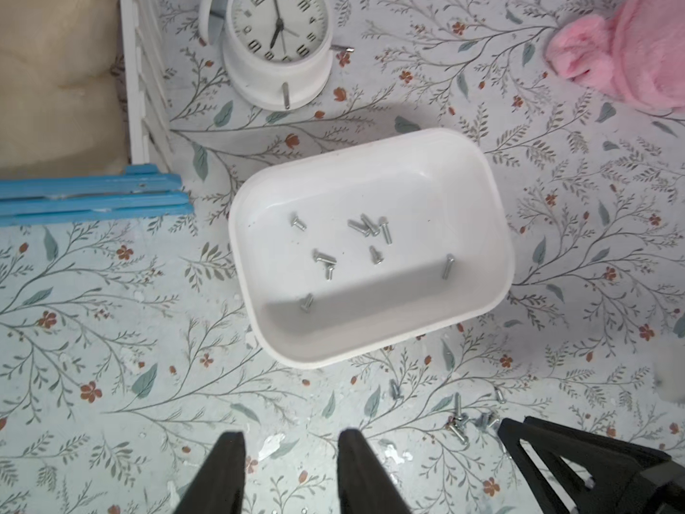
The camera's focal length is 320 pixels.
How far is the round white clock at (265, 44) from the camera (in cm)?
29.7
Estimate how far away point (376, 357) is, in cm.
33.4
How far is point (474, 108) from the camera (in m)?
0.365
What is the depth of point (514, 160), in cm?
36.5
